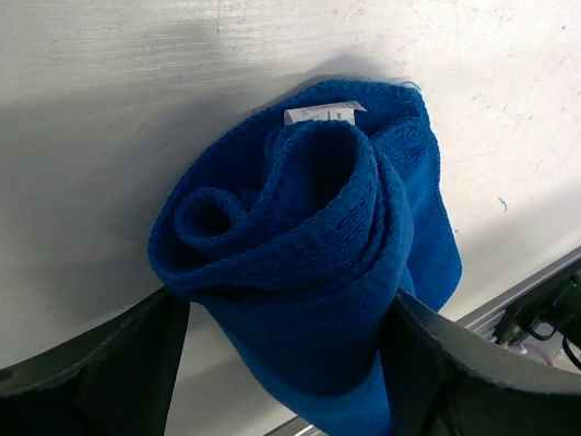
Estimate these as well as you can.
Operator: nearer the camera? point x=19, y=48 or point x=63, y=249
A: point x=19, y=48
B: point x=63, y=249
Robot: A
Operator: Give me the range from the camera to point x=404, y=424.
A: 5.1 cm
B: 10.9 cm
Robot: B
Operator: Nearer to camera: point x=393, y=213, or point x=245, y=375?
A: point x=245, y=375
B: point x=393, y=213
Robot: B
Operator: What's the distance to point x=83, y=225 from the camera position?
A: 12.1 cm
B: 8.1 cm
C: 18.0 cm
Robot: A
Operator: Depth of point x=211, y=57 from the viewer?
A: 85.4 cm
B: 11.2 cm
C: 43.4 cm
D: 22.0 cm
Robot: B
